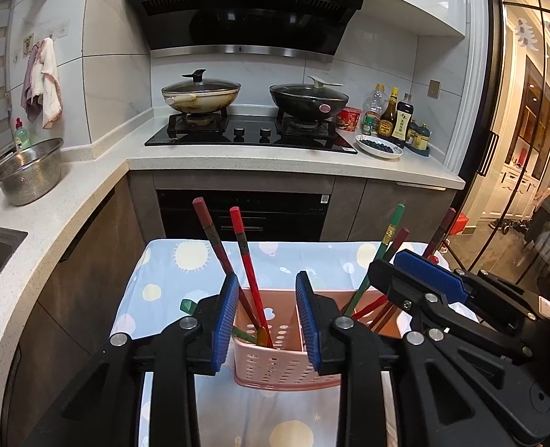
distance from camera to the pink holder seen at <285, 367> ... 198 millimeters.
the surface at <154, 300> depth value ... 334 millimeters.
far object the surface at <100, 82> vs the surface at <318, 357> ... The surface at <100, 82>.
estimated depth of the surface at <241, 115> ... 1067 millimeters.
